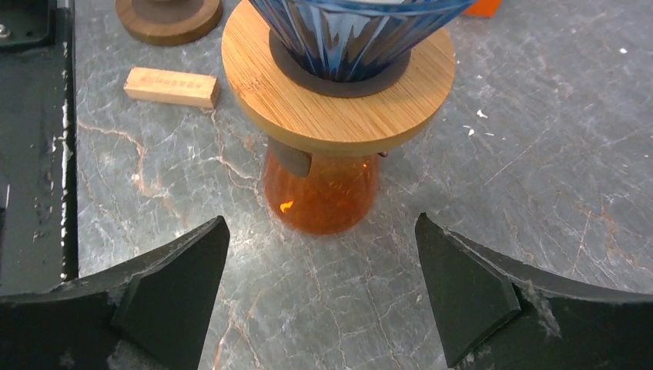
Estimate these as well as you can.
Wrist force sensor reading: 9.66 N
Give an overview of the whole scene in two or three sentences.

A grey stone-look surface with pale and rusty veins fills most of the view, with a black object along the left edge. Near the top centre, a ribbed blue dripper sits in a round wooden collar above an amber glass vessel, with a small wooden block and a round brown wooden piece to its left. Two dark gripper fingers come in from the bottom corners.

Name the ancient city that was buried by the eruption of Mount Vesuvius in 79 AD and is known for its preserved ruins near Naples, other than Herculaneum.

Pompeii

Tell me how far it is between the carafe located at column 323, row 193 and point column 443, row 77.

About 10.4cm.

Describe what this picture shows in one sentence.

A robot gripper's two dark fingers point toward an amber glass vessel topped by a round wooden collar and a ribbed blue dripper, on a grey marbled surface.

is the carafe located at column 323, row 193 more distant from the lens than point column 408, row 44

Yes.

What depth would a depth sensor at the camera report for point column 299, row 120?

Approximately 12.5cm.

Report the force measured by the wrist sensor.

9.66 N

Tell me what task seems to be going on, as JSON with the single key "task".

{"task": "reaching toward or handling a pour-over coffee dripper set"}

